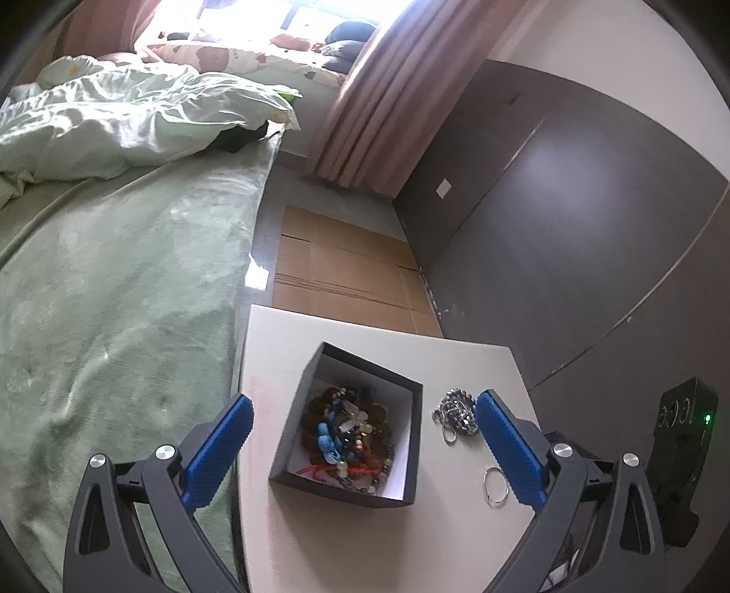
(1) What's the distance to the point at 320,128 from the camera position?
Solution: 131.5 centimetres
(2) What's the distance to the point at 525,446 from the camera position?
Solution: 6.9 centimetres
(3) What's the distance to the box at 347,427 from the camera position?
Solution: 22.2 centimetres
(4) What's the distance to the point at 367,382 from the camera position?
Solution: 25.6 centimetres
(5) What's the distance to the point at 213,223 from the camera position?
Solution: 34.5 centimetres
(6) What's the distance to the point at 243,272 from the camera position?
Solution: 34.3 centimetres
